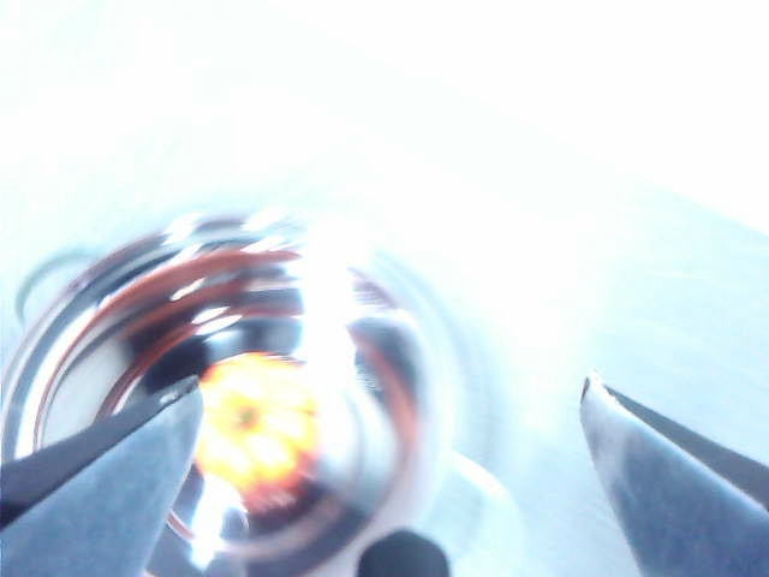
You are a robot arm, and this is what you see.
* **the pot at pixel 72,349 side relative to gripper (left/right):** left
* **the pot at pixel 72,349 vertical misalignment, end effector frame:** 7 centimeters down
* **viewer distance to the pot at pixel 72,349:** 30 centimeters
